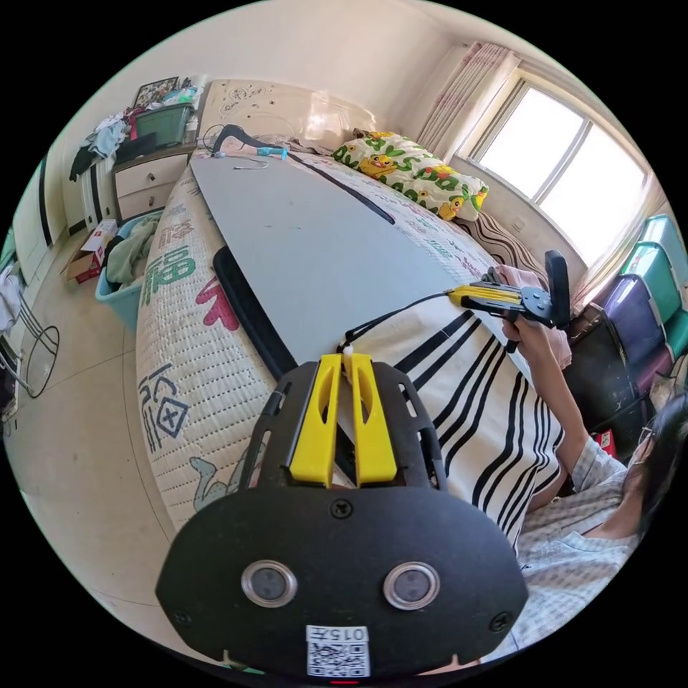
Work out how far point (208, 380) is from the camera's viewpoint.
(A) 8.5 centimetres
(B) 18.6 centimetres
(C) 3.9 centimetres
B
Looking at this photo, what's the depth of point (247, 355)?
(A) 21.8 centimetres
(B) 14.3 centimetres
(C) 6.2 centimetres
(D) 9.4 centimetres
A
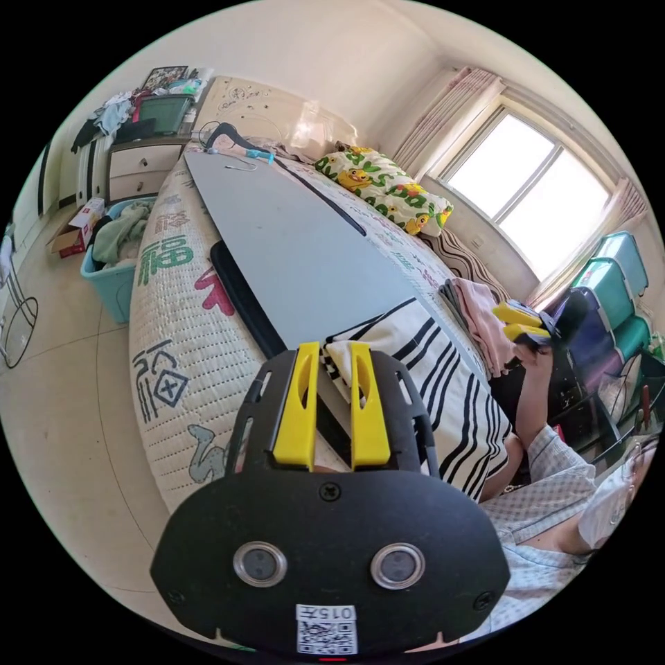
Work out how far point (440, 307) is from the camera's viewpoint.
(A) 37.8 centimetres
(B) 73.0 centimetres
B
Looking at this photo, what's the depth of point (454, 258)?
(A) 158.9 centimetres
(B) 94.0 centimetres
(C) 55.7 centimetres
A
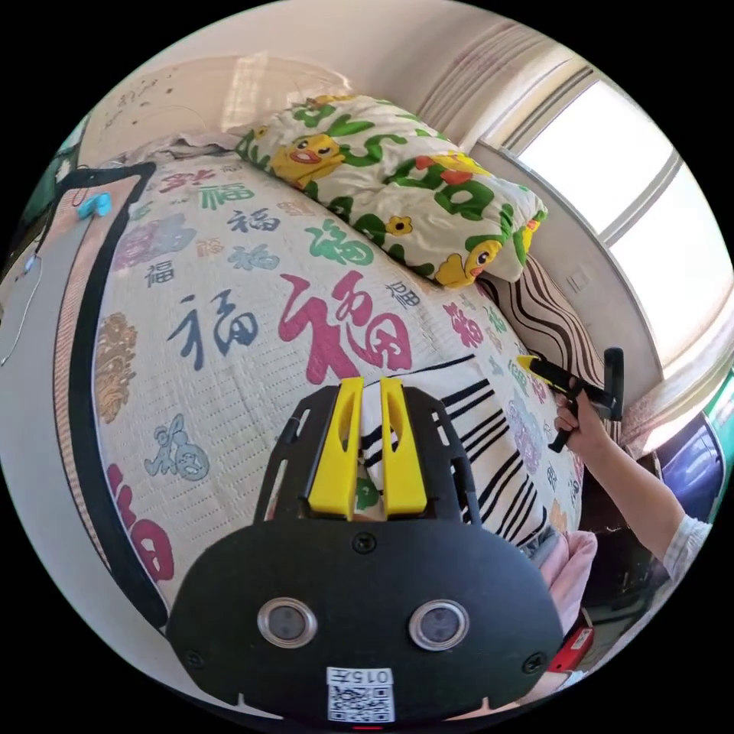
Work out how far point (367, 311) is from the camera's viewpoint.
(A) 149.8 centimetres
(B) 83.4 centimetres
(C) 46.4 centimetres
C
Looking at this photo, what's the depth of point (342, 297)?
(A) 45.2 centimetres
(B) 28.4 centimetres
A
